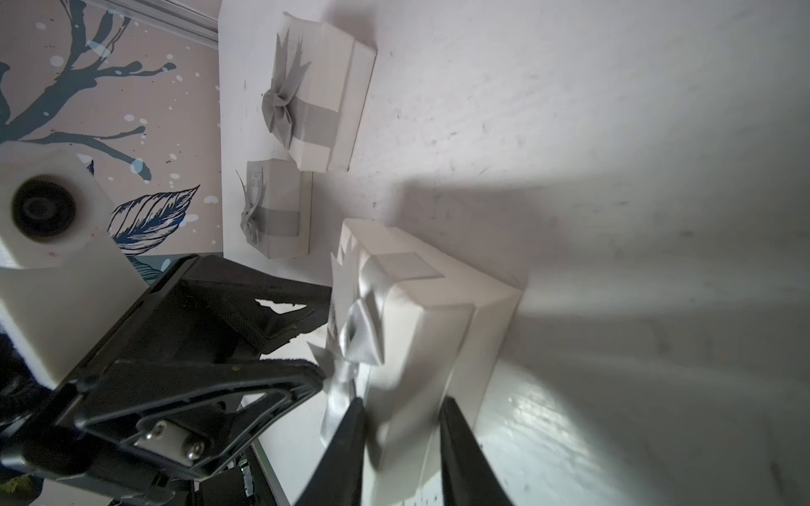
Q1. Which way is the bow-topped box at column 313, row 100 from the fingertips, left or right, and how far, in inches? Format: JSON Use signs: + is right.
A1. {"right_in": -2.1}

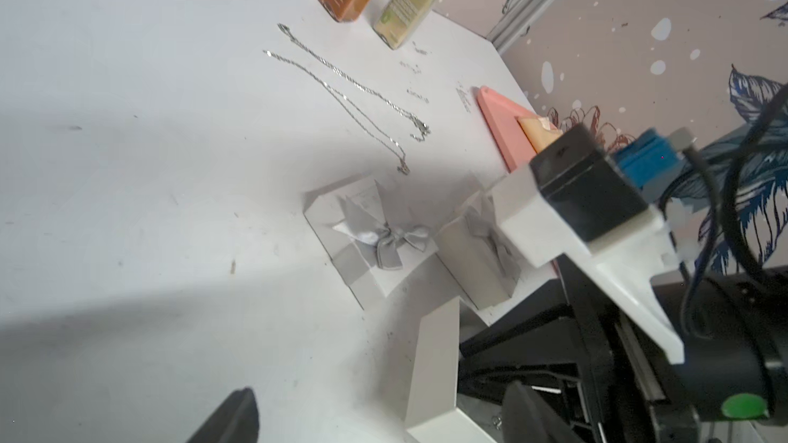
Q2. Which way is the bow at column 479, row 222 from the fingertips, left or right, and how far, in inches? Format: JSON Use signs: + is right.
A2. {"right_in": 3.3}

